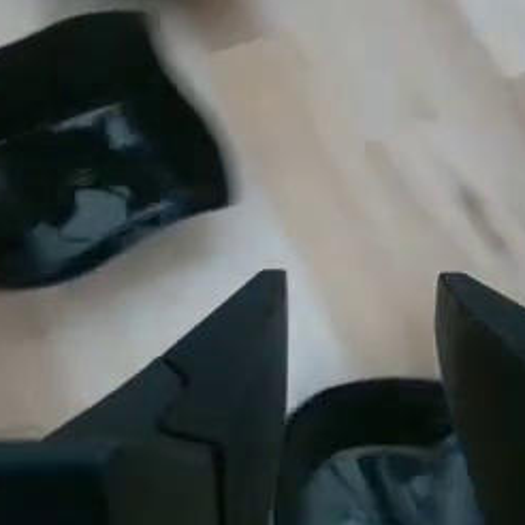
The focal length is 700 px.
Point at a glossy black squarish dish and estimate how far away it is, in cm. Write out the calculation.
Position in the image: (71, 141)
Edges: (28, 36), (119, 250)
Span in pixels = √((119 − 28)² + (250 − 36)²) = 233 px
Actual span ≈ 8.1 cm
Distance from the camera = focal length × actual span ÷ span in pixels = 700 × 8.1 ÷ 233 = 24.3 cm
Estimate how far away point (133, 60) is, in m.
0.257
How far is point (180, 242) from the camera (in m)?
0.258
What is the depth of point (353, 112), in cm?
30.1
